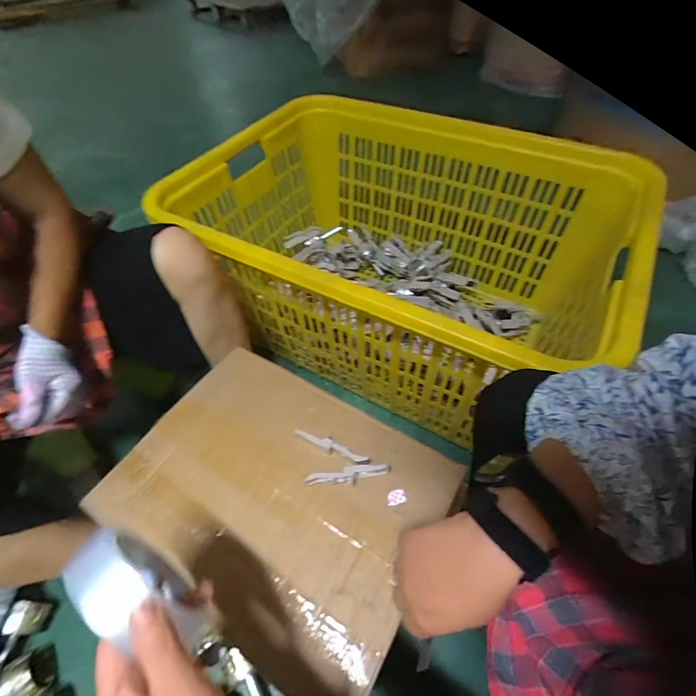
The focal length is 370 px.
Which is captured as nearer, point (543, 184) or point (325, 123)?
point (543, 184)

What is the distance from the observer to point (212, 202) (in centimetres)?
79.6

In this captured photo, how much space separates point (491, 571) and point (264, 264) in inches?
18.51

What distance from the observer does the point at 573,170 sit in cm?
74.3

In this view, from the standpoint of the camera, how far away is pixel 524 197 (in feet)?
2.70

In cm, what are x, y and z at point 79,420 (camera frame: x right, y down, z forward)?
(-56.1, 15.1, 76.4)

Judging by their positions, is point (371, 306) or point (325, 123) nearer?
point (371, 306)

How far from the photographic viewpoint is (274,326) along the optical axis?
2.626 ft

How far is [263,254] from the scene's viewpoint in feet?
1.83

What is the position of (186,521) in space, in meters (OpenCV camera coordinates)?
(-0.183, 0.197, 0.416)

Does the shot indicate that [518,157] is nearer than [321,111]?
Yes

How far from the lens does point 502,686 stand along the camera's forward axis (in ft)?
1.05

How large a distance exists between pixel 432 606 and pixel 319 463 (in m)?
0.20

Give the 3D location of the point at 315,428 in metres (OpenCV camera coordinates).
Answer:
(-0.043, 0.105, 0.479)

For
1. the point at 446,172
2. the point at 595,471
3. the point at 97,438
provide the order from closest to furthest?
the point at 595,471
the point at 97,438
the point at 446,172

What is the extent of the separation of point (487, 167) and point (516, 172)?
0.217ft

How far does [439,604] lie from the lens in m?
0.28

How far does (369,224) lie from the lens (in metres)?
1.15

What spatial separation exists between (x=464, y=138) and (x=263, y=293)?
0.57 meters

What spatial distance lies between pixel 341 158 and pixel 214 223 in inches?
16.48

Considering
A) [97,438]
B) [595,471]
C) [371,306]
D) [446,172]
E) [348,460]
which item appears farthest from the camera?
[446,172]

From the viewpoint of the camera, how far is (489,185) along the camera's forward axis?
869 millimetres

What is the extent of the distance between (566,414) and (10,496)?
0.71 m
